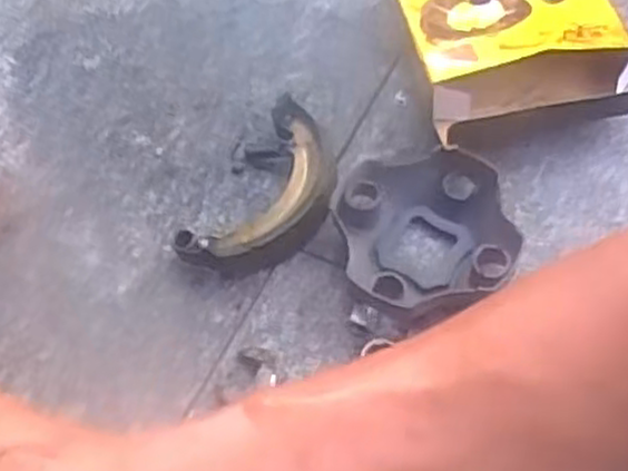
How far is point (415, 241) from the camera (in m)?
0.575
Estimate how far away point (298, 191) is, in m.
0.586
